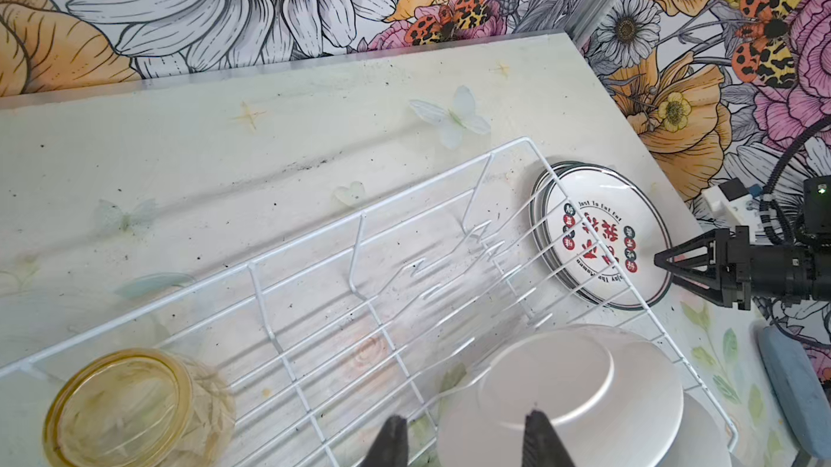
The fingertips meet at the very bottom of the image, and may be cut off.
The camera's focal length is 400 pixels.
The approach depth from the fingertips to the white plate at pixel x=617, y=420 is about 12.1 cm.
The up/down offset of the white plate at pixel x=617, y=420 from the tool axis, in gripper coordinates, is 15.3 cm down.
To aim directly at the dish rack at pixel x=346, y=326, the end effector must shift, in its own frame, down.
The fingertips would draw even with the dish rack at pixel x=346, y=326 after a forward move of 23.3 cm.
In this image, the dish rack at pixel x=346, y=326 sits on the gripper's left.
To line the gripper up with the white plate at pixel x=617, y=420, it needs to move 10.5 cm to the right.
